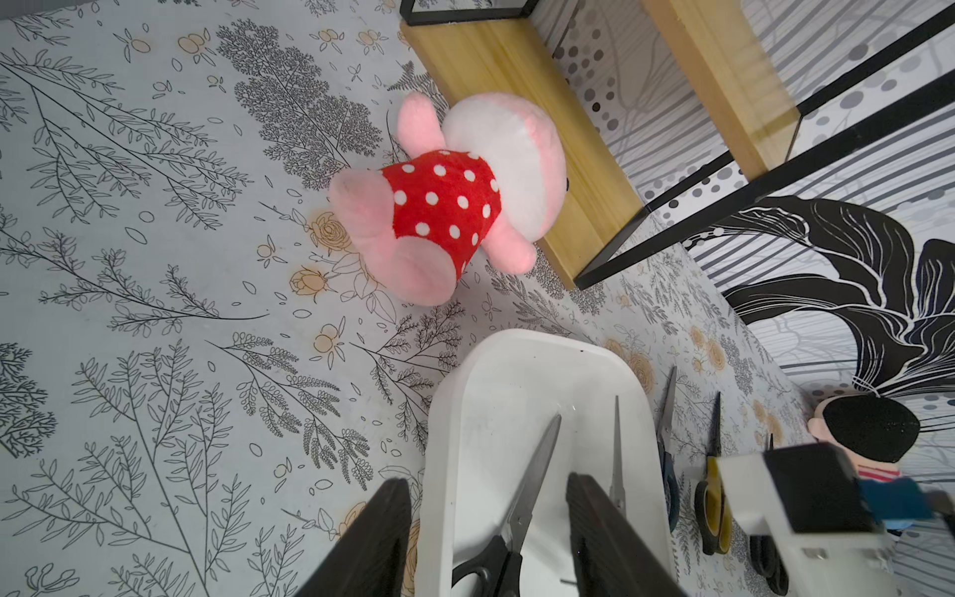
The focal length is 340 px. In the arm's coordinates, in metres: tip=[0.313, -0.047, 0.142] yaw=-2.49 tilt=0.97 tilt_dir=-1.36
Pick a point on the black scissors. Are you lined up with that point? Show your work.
Black scissors: pixel (495, 564)
Spot straight below the gripper: (367, 466)
Gap right in the image ≈ 0.083 m
Gap up in the image ≈ -0.054 m
Image right, in the arm's axes = (cos(yaw), sin(yaw)) = (cos(-2.49), sin(-2.49)) = (-0.795, -0.606)
Image up, in the arm's axes = (-sin(yaw), cos(yaw)) = (0.606, -0.795)
Move = gap right · image right + gap up · image up = 0.083 · (-0.795, -0.606) + (-0.054) · (0.606, -0.795) = (-0.099, -0.007) m
Goal = tip + move = (0.313, -0.047) + (-0.099, -0.007) = (0.214, -0.054) m
Length of the move = √((-0.099)² + (-0.007)²) = 0.099 m
Lined up (within 0.02 m)? 0.099 ≥ 0.02, so no
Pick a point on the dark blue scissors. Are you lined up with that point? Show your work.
Dark blue scissors: pixel (671, 392)
Spot straight below the gripper: (367, 466)
Gap right in the image ≈ 0.312 m
Gap up in the image ≈ 0.058 m
Image right, in the arm's axes = (cos(yaw), sin(yaw)) = (cos(-2.49), sin(-2.49)) = (-0.795, -0.606)
Image up, in the arm's axes = (-sin(yaw), cos(yaw)) = (0.606, -0.795)
Move = gap right · image right + gap up · image up = 0.312 · (-0.795, -0.606) + 0.058 · (0.606, -0.795) = (-0.213, -0.235) m
Goal = tip + move = (0.313, -0.047) + (-0.213, -0.235) = (0.100, -0.282) m
Length of the move = √((-0.213)² + (-0.235)²) = 0.317 m
Lined up (within 0.02 m)? 0.317 ≥ 0.02, so no
